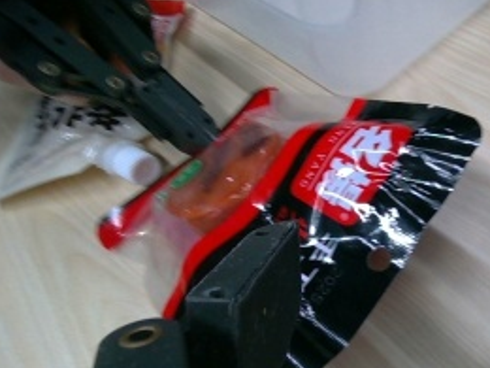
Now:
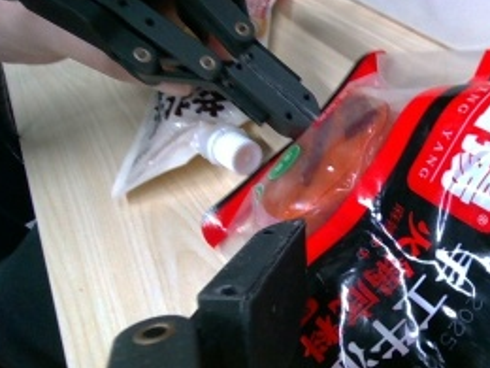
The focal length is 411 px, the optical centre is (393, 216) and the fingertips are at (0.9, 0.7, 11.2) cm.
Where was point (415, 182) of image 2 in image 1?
[297, 190]
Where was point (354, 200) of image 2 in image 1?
[249, 203]
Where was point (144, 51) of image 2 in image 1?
[52, 66]
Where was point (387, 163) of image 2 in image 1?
[276, 176]
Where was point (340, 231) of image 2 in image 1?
[236, 227]
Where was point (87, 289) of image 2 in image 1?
out of view
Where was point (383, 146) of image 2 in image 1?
[273, 163]
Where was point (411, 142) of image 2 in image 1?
[295, 161]
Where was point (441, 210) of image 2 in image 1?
[316, 210]
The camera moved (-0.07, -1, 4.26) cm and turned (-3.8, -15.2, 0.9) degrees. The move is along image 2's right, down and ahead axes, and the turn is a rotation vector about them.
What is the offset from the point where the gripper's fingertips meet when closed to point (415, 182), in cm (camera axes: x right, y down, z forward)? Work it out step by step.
Match in image 1: (297, 190)
Lens distortion: small
Corrected for the turn = (297, 190) rotated by (3.8, 15.2, -0.9) degrees = (407, 164)
Disparity in y = 164 - 182 = -18 px
Pixels from centre = 164 - 216 = -52 px
Depth = (focal length * move down - pixels from centre * move ahead) / disparity = (411 * (-1) - (-52) * 4.26) / (-18) = (-411 - (-221.52)) / (-18) = -189.48 / (-18) = 10.5 cm
Right of the camera = (x - centre x) * depth / focal length = (415 - 393) * 10.5 / 411 = 0.6 cm
Down from the camera = (y - centre y) * depth / focal length = (182 - 216) * 10.5 / 411 = -0.9 cm
From the fingertips = (right, down, depth) - fingertips = (0.6, -0.9, 10.5) - (0.9, 0.7, 11.2) = (-0.3, -1.6, -0.7) cm
Is that point where the fingertips would close? maybe
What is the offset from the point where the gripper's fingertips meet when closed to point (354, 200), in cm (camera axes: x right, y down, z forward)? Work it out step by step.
Match in image 1: (249, 203)
Lens distortion: small
Corrected for the turn = (249, 203) rotated by (3.8, 15.2, -0.9) degrees = (363, 178)
Disparity in y = 178 - 200 = -22 px
Pixels from centre = 178 - 216 = -38 px
Depth = (focal length * move down - pixels from centre * move ahead) / disparity = (411 * (-1) - (-38) * 4.26) / (-22) = (-411 - (-161.88)) / (-22) = -249.12 / (-22) = 11.3 cm
Right of the camera = (x - centre x) * depth / focal length = (354 - 393) * 11.3 / 411 = -1.1 cm
Down from the camera = (y - centre y) * depth / focal length = (200 - 216) * 11.3 / 411 = -0.4 cm
From the fingertips = (right, down, depth) - fingertips = (-1.1, -0.4, 11.3) - (0.9, 0.7, 11.2) = (-2.0, -1.1, 0.1) cm
Is that point where the fingertips would close? maybe
